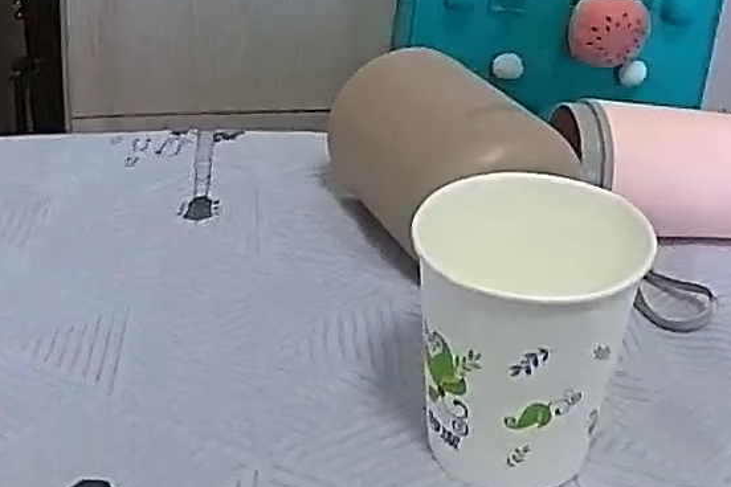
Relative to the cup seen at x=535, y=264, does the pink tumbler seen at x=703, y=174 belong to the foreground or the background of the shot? the background
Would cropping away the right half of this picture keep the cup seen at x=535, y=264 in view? no
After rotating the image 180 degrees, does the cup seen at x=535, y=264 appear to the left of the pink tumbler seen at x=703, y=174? no
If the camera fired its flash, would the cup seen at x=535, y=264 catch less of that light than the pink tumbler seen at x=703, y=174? no
